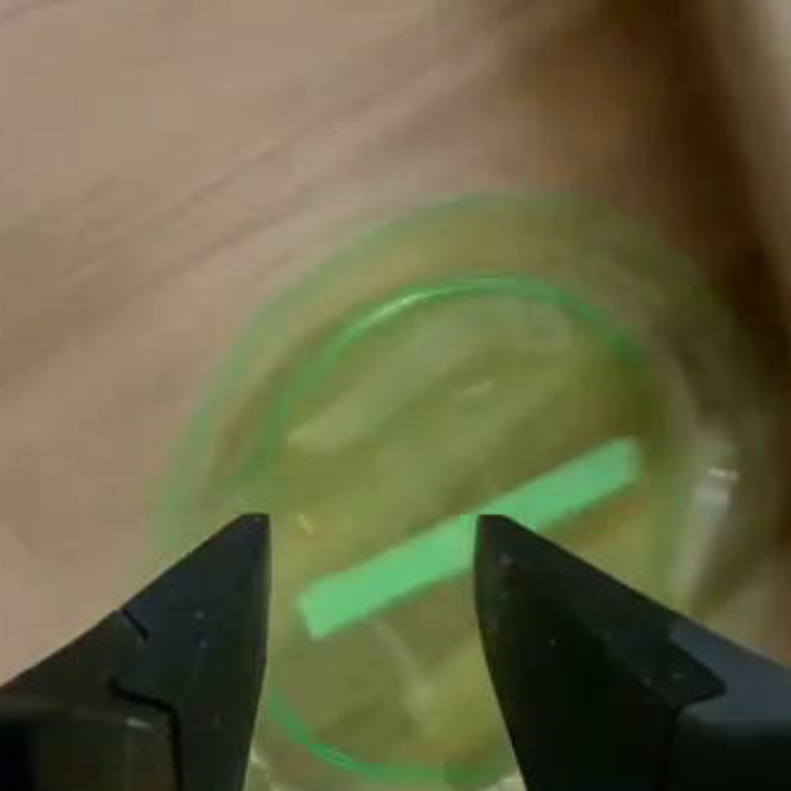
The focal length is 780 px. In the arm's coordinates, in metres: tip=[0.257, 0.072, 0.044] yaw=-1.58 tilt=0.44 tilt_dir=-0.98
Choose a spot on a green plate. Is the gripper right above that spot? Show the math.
Green plate: pixel (463, 491)
Where the gripper would land: (255, 476)
Offset right in the picture: about 0.053 m
Offset up in the picture: about -0.008 m
Picture right, in the arm's axes = (cos(yaw), sin(yaw)) = (cos(-1.58), sin(-1.58)) = (-0.009, -1.000)
Picture up, in the arm's axes = (-sin(yaw), cos(yaw)) = (1.000, -0.009)
Move = offset right * picture right + offset up * picture up = 0.053 * (-0.009, -1.000) + (-0.008) * (1.000, -0.009) = (-0.008, -0.053) m
Target = tip + move = (0.257, 0.072) + (-0.008, -0.053) = (0.249, 0.019) m
Length of the move = sqrt((-0.008)^2 + (-0.053)^2) = 0.054 m
Lined up (within 0.02 m)? 0.054 >= 0.02, so no
